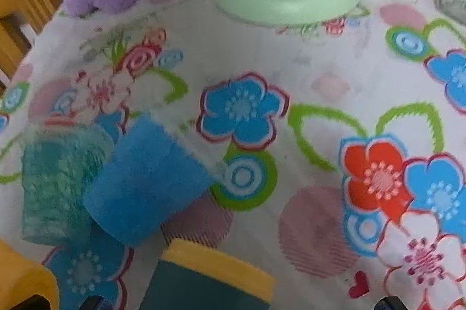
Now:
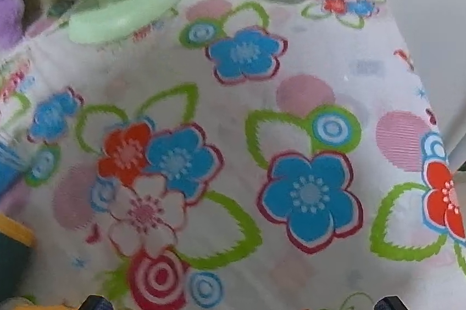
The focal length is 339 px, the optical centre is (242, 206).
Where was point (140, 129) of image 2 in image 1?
[386, 150]
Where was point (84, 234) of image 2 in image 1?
[342, 283]
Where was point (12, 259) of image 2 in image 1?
out of view
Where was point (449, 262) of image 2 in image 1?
out of view
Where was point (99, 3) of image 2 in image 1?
out of view
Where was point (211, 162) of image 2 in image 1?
out of view
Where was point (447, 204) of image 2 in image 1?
out of view
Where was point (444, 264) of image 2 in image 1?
out of view
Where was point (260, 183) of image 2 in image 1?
out of view
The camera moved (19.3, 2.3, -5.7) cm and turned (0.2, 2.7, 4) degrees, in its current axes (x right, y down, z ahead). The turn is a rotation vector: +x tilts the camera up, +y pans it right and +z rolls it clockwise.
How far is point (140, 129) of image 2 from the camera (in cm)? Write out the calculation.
Match in image 1: (386, 150)
Lens distortion: too large to triangulate
Depth ≈ 30.2 cm
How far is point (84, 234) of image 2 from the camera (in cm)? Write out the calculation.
Match in image 1: (342, 283)
Lens distortion: too large to triangulate
Depth ≈ 26.6 cm
